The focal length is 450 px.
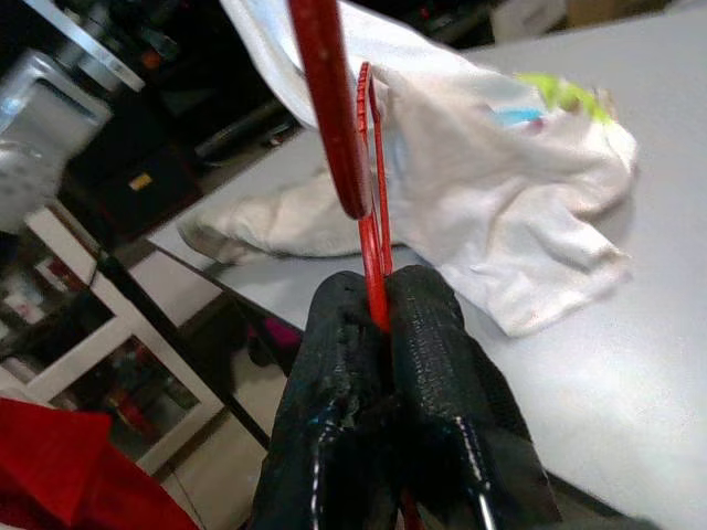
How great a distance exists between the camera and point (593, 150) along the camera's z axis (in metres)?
0.348

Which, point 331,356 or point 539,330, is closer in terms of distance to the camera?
point 331,356

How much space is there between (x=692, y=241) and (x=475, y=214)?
5.79 inches

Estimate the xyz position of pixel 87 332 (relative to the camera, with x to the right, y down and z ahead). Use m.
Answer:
(-0.647, 0.176, 1.082)

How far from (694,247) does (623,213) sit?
5.8 cm

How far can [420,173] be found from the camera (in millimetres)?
338

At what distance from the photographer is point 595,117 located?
41.2 cm

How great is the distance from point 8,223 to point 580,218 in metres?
0.406

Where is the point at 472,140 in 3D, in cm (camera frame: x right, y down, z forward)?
(8.9, -9.0, 33.1)

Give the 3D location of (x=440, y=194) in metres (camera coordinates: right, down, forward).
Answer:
(0.068, -0.051, 0.346)

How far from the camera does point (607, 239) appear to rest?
1.087 ft

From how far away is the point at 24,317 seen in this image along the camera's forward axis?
102.6 cm

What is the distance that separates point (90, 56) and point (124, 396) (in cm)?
107.9

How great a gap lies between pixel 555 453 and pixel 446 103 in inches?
9.45

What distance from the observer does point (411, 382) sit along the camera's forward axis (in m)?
0.061

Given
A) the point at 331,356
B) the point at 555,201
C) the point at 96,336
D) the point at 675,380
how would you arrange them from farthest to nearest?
the point at 96,336, the point at 555,201, the point at 675,380, the point at 331,356

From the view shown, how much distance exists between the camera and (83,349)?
1.054m

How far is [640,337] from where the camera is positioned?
0.861 ft

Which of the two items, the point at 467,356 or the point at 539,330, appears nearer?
the point at 467,356

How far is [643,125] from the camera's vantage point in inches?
17.32

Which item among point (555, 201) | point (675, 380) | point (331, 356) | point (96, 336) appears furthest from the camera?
point (96, 336)

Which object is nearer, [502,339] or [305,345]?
[305,345]

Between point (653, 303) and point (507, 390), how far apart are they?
27.2 centimetres
